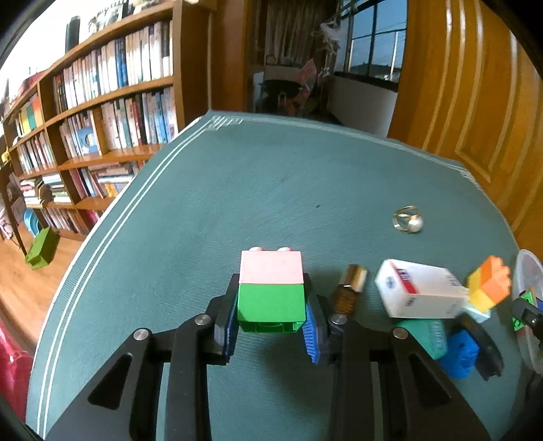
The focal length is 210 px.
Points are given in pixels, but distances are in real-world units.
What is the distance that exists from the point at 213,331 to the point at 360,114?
2977 millimetres

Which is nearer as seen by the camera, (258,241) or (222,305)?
(222,305)

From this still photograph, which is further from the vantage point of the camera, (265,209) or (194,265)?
(265,209)

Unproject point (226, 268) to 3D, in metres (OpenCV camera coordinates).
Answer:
(-0.034, 0.035, 0.164)

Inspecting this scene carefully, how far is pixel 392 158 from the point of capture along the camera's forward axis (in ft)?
1.11

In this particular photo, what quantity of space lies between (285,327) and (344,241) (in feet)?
0.39

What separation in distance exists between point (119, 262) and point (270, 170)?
209mm

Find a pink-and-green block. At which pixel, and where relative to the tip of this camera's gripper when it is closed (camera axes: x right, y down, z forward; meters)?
[272, 288], offset (0.002, -0.005, -0.036)

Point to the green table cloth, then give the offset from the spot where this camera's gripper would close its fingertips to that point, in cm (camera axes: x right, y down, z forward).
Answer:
[238,190], offset (-3.4, -7.5, 10.2)

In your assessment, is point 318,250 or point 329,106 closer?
point 318,250

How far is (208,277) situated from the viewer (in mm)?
158

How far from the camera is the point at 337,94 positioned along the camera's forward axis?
3.06 m

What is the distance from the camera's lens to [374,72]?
1.95 metres

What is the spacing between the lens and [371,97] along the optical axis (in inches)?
77.53

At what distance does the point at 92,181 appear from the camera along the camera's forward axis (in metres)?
0.75

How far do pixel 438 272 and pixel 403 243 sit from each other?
6.1 cm

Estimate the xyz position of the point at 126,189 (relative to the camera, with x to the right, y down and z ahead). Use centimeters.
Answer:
(-19.3, -5.0, 23.2)

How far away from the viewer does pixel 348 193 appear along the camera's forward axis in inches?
9.50

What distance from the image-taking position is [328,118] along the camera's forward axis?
10.590 ft
